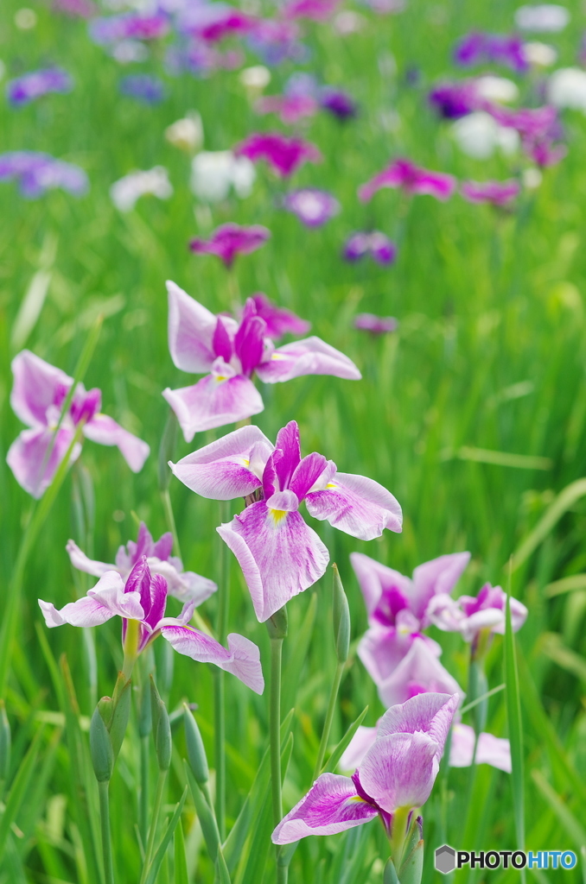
- What does the green seed pod near (x=340, y=618) measure lengthwise (centimeters)?
- 5.6 centimetres.
- Please report the distance between the lens and the green seed pod near (x=340, y=618). Measure in centimeters.
- 74.7 centimetres.
- What's the depth of the green stalk near (x=328, y=719) in this frame (centimeters)?
- 73.9 centimetres.
